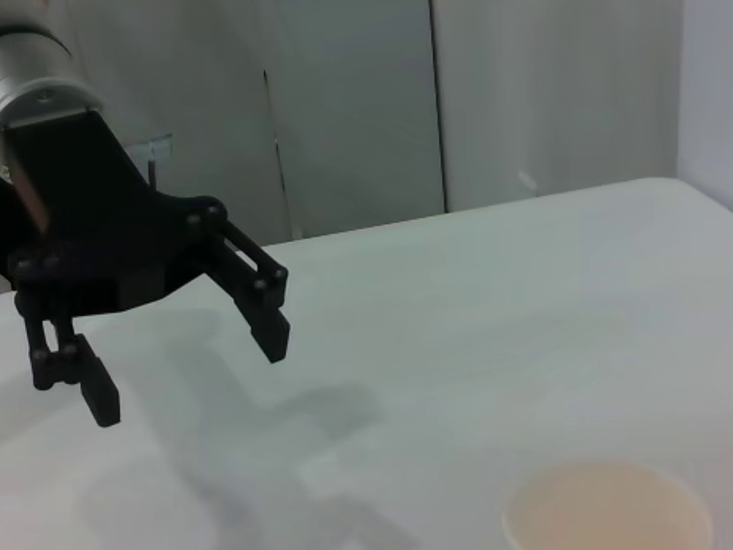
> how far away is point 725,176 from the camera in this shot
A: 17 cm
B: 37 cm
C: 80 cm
C
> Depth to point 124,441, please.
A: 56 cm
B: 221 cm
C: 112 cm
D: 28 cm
A
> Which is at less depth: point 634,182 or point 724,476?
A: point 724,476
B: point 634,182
A
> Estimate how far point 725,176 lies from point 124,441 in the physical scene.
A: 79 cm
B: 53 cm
B
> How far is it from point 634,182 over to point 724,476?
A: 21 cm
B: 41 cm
B
